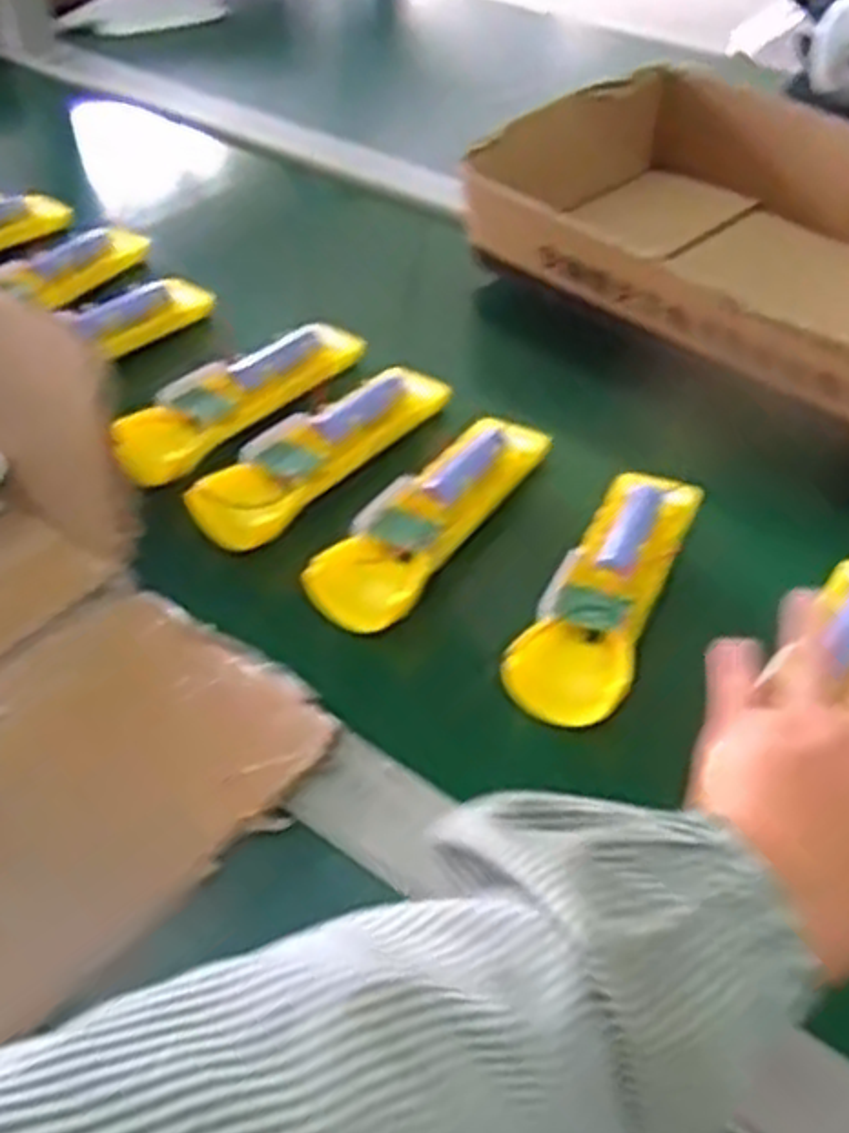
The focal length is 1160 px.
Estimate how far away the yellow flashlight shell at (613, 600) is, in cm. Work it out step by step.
Opposite edges: (686, 483), (536, 720)
True size ~ 13.5 cm
Size in pixels = sqrt((686 - 536)**2 + (720 - 483)**2) = 280 px
Depth = focal length * true size / size in pixels = 1160 * 13.5 / 280 = 55.9 cm
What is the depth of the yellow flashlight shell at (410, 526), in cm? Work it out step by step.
Opposite edges: (326, 619), (529, 427)
True size ~ 14.3 cm
Size in pixels = sqrt((529 - 326)**2 + (619 - 427)**2) = 279 px
Depth = focal length * true size / size in pixels = 1160 * 14.3 / 279 = 59.5 cm
